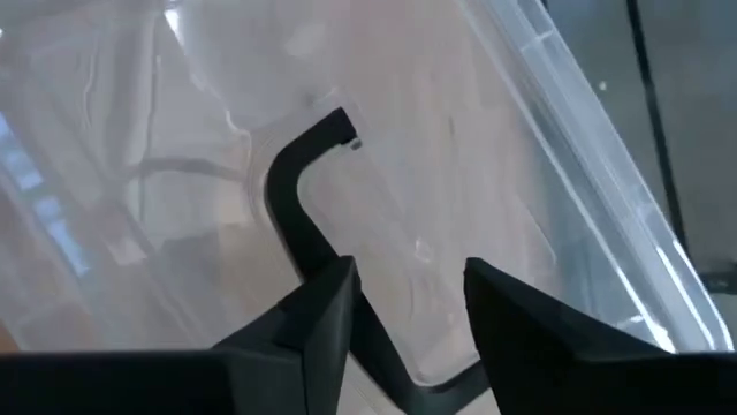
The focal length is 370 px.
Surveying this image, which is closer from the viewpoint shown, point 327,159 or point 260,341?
point 260,341

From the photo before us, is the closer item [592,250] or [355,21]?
[355,21]

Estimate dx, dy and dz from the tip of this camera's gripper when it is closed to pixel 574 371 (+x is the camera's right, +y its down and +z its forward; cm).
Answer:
(2.0, 0.6, -5.2)

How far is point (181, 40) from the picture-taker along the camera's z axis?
9.49 inches

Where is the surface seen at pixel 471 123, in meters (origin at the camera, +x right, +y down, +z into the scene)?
(0.078, -0.069, 0.304)

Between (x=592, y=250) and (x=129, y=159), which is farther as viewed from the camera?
(x=592, y=250)

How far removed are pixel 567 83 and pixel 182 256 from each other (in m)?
0.35

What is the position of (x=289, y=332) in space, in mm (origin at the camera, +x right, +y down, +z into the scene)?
(-15, 21, 64)

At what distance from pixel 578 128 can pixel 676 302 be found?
0.627 ft

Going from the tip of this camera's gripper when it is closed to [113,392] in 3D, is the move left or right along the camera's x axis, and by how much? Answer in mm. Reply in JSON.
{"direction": "left", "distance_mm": 36}

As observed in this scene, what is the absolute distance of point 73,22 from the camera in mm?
223

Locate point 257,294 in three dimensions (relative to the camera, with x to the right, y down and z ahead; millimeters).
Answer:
(-75, 54, 235)

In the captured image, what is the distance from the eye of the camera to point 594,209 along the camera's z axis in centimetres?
33.2

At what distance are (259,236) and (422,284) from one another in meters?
0.12

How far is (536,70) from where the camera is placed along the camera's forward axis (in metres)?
0.33

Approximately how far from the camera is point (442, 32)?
307mm

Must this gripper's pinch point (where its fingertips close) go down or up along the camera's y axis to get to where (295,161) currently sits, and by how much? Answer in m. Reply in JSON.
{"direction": "up", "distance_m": 0.050}

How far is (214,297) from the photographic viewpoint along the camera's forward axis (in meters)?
0.23

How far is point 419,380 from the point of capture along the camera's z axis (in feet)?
0.85

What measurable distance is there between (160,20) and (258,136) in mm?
96

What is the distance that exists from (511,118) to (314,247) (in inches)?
7.82

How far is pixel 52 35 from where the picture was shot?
0.716 ft

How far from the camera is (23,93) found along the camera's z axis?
0.21m

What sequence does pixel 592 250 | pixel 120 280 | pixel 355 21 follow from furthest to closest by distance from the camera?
pixel 592 250 → pixel 355 21 → pixel 120 280

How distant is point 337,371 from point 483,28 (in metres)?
0.32

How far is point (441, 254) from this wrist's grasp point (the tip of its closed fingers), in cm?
17.5

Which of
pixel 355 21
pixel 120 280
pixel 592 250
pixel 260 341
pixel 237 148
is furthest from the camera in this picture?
pixel 592 250
